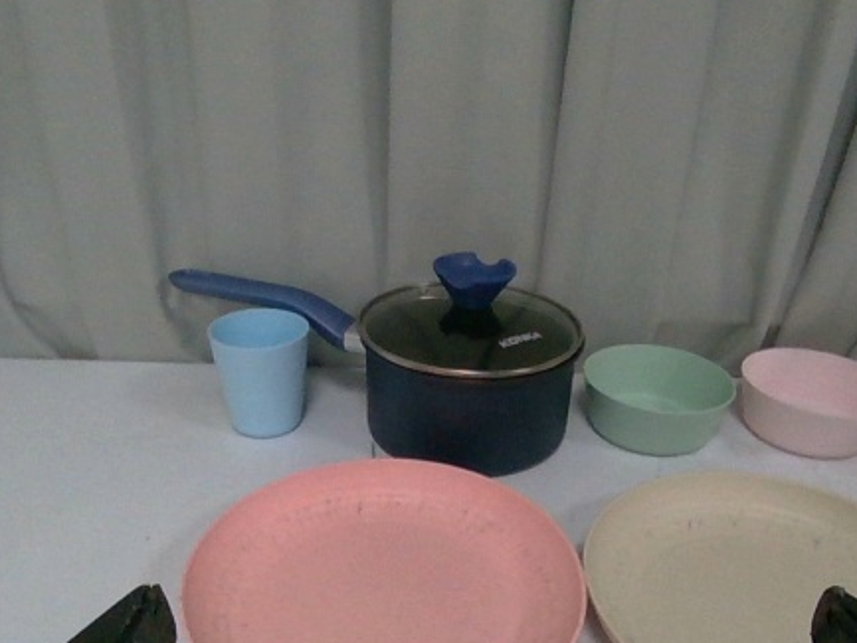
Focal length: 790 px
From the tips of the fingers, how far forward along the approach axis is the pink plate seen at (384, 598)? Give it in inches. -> approx. 10.8 in
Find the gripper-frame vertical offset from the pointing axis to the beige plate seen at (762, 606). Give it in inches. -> 9.9 in down
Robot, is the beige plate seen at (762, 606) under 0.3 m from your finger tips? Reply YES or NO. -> NO
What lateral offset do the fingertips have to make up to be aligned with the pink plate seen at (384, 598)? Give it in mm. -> 19 mm left
